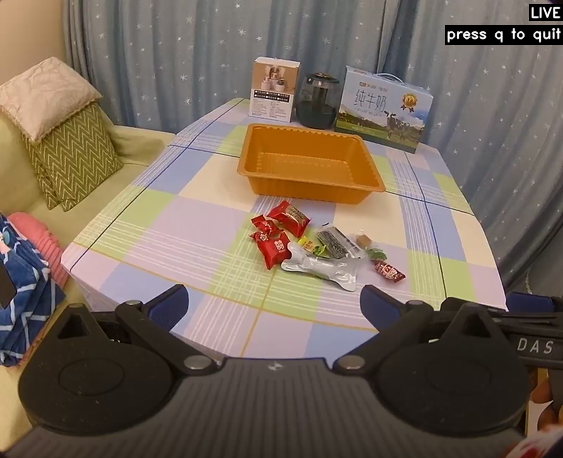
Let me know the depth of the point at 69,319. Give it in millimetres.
68 mm.

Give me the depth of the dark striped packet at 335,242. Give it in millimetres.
404 mm.

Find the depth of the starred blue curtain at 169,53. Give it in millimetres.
904 mm.

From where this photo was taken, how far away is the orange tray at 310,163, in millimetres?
603 mm.

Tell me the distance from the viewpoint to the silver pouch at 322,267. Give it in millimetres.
365 mm.

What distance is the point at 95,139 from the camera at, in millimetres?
918 mm.

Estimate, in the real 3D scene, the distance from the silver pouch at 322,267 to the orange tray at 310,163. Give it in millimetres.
313 mm.

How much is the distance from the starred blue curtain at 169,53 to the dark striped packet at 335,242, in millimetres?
1068 mm.

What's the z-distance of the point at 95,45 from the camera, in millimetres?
852 mm.

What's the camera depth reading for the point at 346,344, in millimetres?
302 mm.

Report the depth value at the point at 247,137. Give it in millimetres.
531 mm.

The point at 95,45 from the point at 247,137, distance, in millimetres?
1147 mm.

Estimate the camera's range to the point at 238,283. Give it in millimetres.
356 mm.

